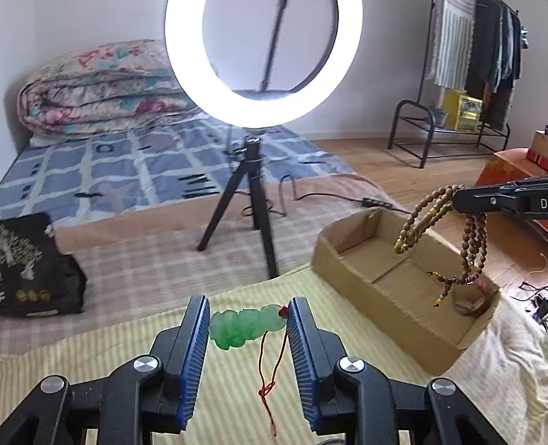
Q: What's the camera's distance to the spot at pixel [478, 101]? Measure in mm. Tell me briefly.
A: The spot at pixel [478, 101] sits 1899 millimeters from the camera.
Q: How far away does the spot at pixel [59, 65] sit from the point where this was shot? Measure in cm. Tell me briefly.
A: In this image, the depth of the spot at pixel [59, 65] is roughly 76.4 centimeters.
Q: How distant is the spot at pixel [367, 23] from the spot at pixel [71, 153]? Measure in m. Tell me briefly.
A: Straight-line distance, the spot at pixel [71, 153] to the spot at pixel [367, 23]: 1.895 meters.
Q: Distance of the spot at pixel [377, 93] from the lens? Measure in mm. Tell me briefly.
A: Looking through the camera, the spot at pixel [377, 93] is about 2052 millimeters away.
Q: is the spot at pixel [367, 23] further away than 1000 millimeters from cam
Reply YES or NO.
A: YES.
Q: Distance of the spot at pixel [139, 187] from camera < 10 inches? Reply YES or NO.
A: NO.
